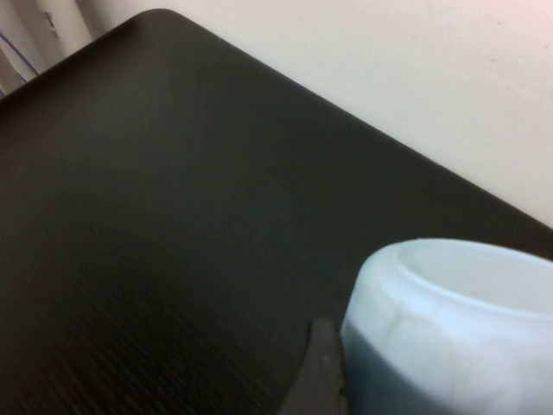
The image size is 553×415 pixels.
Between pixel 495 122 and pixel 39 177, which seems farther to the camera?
pixel 39 177

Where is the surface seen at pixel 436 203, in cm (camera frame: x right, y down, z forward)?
(11.8, -0.7, 37.0)

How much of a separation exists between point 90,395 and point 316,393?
0.273 meters

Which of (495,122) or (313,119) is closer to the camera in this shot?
(495,122)

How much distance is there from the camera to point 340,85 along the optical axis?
1.332 ft

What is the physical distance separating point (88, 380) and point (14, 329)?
0.220 feet

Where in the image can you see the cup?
(457, 328)

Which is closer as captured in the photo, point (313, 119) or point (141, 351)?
point (141, 351)

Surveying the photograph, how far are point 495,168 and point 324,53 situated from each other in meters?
0.148

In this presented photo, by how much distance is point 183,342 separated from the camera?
331 mm

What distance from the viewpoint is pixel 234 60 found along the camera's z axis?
475 millimetres

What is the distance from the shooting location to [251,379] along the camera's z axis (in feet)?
1.028

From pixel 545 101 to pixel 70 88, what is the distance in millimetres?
387

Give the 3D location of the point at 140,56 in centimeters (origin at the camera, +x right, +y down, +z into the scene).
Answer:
(-12.2, -14.7, 49.3)

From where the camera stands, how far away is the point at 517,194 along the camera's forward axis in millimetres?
352

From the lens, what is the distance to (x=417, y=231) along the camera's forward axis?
36.0cm

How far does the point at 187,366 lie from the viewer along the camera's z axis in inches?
12.68

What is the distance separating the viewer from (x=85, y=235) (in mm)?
384
